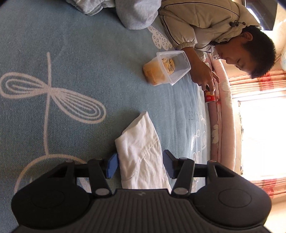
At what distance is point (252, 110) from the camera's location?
184.3cm

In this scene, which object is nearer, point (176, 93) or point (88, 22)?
point (88, 22)

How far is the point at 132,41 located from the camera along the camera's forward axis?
187 millimetres

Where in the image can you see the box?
(168, 68)

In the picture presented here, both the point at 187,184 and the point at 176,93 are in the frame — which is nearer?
the point at 187,184

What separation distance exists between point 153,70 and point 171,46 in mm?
224

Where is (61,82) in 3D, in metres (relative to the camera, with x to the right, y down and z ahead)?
(-0.071, -0.034, 0.099)

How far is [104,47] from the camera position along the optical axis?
140mm

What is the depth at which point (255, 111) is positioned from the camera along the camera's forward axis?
1.792m

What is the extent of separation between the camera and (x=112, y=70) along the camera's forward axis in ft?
0.491

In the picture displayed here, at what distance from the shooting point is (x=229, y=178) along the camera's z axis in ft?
0.202

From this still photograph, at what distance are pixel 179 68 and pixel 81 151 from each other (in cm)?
29.0

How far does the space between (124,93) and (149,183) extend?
12.2cm

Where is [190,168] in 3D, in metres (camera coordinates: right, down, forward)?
(0.035, 0.033, 0.084)

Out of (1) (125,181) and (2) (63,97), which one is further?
(1) (125,181)

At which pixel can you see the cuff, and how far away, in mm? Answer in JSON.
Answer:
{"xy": [141, 143], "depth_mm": 159}

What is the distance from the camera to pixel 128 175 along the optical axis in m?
0.136

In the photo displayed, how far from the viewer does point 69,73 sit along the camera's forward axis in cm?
10.5

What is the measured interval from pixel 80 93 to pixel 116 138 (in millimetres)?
63
